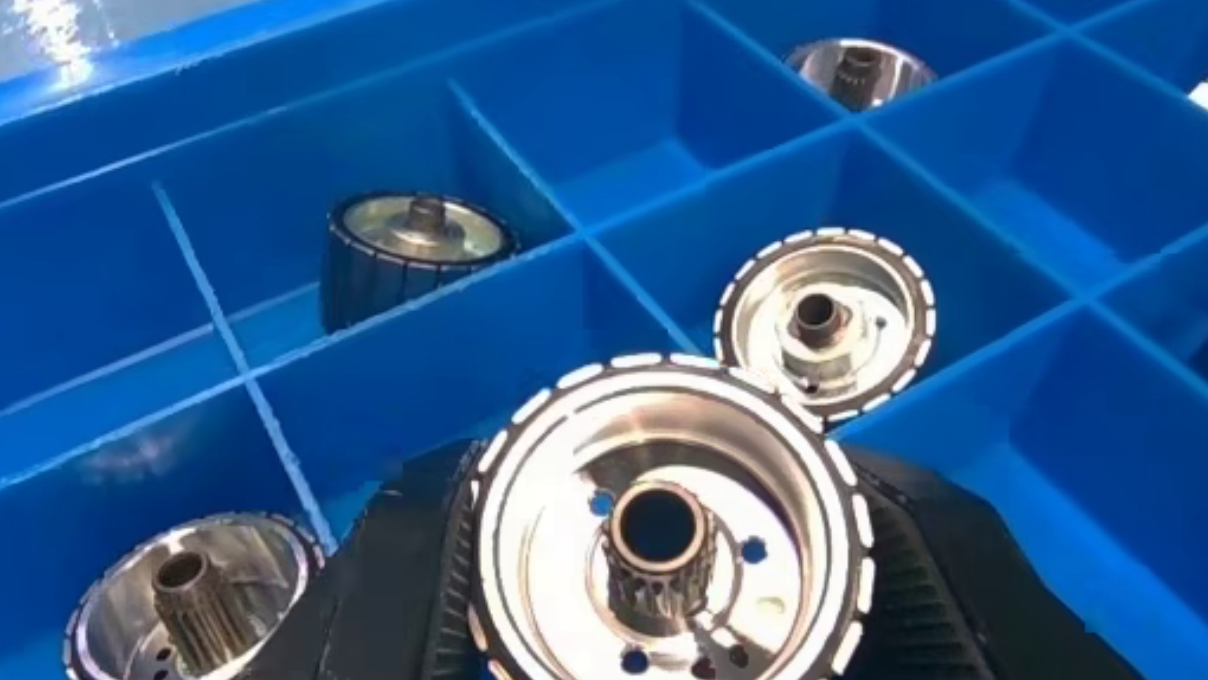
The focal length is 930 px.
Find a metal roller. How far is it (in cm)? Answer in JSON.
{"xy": [673, 531], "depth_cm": 8.4}
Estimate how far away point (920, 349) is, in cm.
14.9
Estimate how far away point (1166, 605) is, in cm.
14.2
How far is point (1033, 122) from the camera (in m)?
0.185
